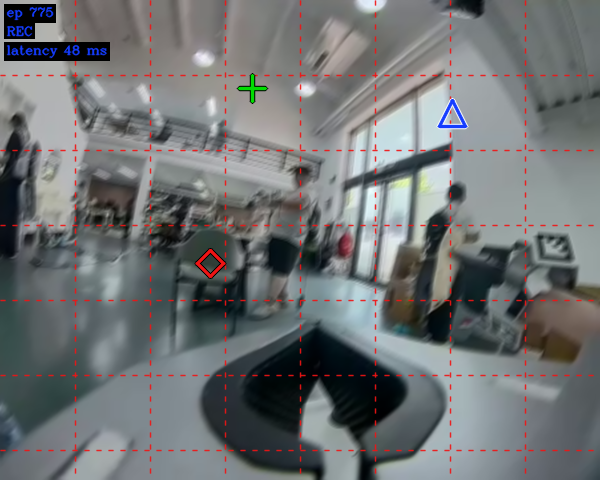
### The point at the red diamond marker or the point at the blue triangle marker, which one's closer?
the point at the red diamond marker

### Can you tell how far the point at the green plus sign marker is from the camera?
about 18.5 feet

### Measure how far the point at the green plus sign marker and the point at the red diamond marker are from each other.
about 22.6 feet

